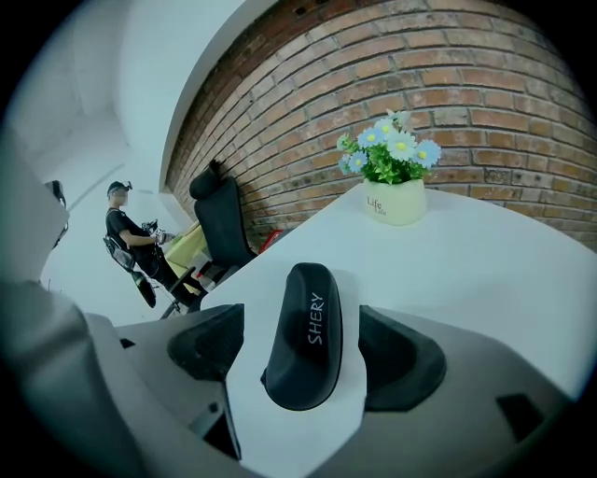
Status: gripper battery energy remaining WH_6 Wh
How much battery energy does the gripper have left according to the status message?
The gripper has WH_6 Wh of battery energy remaining.

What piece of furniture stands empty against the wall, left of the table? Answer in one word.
Chair

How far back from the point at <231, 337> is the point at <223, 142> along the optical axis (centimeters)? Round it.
56

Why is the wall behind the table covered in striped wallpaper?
It isn't wallpaper; that wall is made of exposed bricks.

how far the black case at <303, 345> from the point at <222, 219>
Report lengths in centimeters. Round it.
86

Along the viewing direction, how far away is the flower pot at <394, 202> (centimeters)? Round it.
21

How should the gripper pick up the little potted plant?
Grip the pot gently, avoiding the petals.

